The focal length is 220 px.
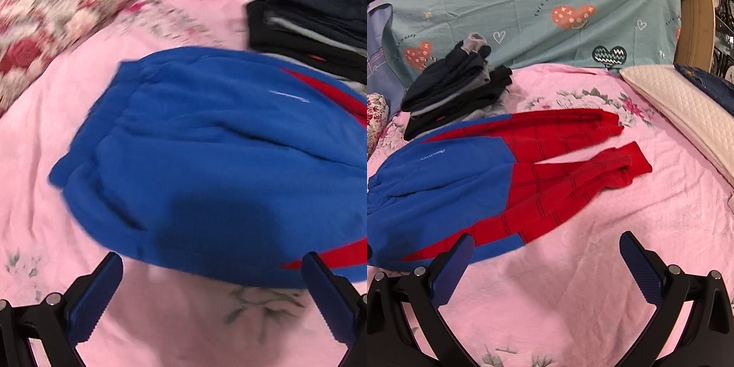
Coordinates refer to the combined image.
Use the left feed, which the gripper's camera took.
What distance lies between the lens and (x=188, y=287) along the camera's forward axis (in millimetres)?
153

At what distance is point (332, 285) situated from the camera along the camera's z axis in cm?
6.7

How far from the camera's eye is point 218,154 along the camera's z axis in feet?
0.650

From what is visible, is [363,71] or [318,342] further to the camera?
[363,71]

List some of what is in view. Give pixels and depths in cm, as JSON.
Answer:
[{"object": "pink bedsheet", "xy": [32, 178], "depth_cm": 20.1}]

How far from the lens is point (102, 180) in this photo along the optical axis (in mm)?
186

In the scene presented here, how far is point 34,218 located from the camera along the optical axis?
6.93 inches

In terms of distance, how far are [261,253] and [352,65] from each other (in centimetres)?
32.2

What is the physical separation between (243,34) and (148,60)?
0.231 m

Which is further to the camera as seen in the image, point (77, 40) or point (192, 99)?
point (77, 40)

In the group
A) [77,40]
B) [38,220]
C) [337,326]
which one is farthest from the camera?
[77,40]

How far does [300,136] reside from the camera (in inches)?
8.72

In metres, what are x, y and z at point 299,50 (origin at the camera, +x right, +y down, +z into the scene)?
(0.159, -0.196, 0.240)

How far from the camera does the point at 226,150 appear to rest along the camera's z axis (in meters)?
0.202

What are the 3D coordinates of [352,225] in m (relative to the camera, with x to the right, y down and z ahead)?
(0.177, 0.044, 0.179)

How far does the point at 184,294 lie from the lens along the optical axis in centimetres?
15.0

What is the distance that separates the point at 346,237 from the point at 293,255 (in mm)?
72

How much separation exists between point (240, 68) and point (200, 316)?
29.2 centimetres
